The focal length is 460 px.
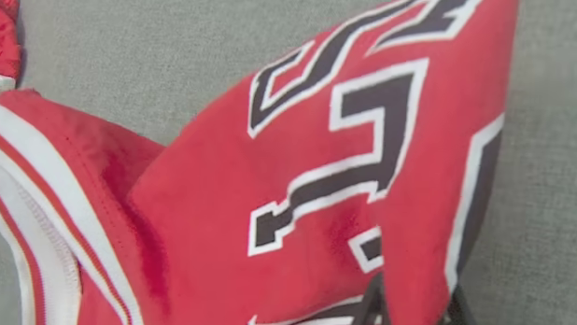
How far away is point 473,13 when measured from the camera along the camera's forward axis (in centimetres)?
8.1

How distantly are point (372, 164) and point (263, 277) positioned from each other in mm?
51

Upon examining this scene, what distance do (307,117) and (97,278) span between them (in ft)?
0.338

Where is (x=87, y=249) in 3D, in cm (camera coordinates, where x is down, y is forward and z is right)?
(2.9, 16.6, -6.3)

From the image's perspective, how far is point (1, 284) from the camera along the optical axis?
31.6 centimetres

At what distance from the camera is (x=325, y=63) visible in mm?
106

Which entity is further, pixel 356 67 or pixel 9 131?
pixel 9 131

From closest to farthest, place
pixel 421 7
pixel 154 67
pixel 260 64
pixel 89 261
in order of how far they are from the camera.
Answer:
pixel 421 7
pixel 89 261
pixel 260 64
pixel 154 67

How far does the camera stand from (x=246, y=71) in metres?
0.231

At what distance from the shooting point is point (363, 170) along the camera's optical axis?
0.308 feet

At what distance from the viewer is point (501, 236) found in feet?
0.412

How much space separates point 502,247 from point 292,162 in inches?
2.61

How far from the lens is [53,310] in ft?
0.652

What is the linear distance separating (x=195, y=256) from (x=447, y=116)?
0.317 feet

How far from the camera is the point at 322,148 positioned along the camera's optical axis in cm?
10.2

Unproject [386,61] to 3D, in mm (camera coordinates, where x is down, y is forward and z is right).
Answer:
(-20, 90, 19)

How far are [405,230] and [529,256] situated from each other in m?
0.063

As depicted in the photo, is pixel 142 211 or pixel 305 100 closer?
pixel 305 100

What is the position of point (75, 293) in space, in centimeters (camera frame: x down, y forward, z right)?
(5.0, 19.5, -7.9)

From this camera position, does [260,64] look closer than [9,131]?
No

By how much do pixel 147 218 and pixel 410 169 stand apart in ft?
0.339

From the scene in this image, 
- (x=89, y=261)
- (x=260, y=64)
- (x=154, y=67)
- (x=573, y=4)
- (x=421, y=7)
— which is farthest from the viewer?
(x=154, y=67)

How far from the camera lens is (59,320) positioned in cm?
19.7
